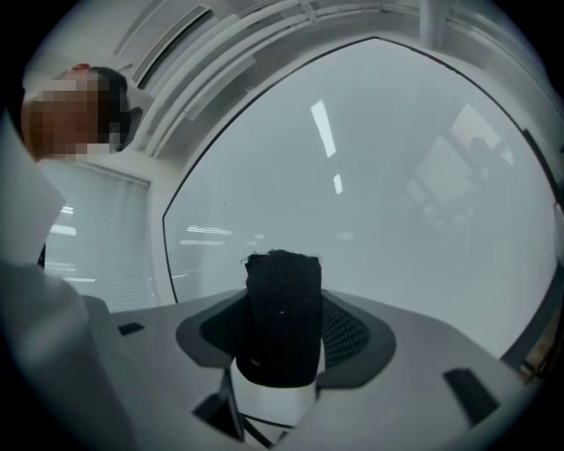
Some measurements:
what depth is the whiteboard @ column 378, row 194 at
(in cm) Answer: 16.3
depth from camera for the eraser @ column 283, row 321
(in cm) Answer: 7.9
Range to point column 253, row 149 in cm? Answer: 28.5
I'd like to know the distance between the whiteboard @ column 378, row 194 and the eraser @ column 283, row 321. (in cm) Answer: 19.3
